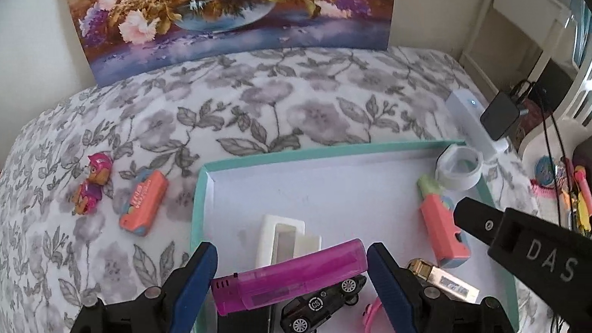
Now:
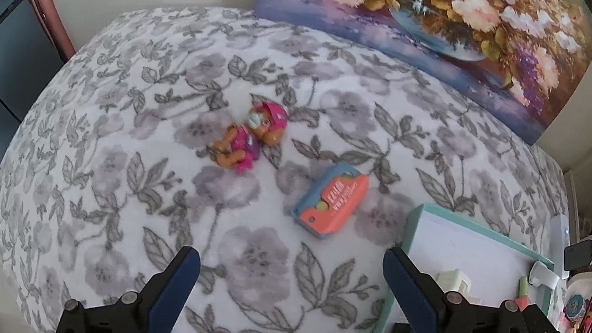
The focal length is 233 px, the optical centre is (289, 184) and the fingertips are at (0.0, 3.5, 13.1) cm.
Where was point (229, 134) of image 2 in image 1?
[78, 190]
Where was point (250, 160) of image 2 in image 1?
[94, 201]
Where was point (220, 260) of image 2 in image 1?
[95, 280]
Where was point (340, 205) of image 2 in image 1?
[140, 203]
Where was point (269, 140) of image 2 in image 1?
[99, 181]
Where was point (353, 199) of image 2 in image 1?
[150, 193]
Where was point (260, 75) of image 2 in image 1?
[100, 136]
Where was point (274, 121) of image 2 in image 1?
[98, 166]
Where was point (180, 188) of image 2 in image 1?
[68, 241]
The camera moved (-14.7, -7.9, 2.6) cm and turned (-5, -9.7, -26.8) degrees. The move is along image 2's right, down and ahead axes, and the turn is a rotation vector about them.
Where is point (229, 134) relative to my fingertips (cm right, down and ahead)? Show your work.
Same point in image 1: (78, 190)
Lens distortion: too large to triangulate
Depth ≈ 21.6 cm
Right of the camera ≈ -5.8 cm
Down from the camera ≈ -4.8 cm
Offset = (right, down, depth) - fingertips = (-5.8, -4.8, 21.6) - (0.0, 3.5, 13.1) = (-5.8, -8.3, 8.5) cm
If I closed now, would that point be between the fingertips? no
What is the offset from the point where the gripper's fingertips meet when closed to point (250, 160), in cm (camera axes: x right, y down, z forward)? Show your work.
Same point in image 1: (94, 201)
Lens distortion: too large to triangulate
Depth ≈ 22.0 cm
Right of the camera = (x - centre x) × depth / focal length = (250 - 289) × 22.0 / 233 = -3.7 cm
Down from the camera = (y - centre y) × depth / focal length = (160 - 184) × 22.0 / 233 = -2.3 cm
Offset = (right, down, depth) - fingertips = (-3.7, -2.3, 22.0) - (0.0, 3.5, 13.1) = (-3.7, -5.8, 8.9) cm
If I closed now, would that point be between the fingertips? no
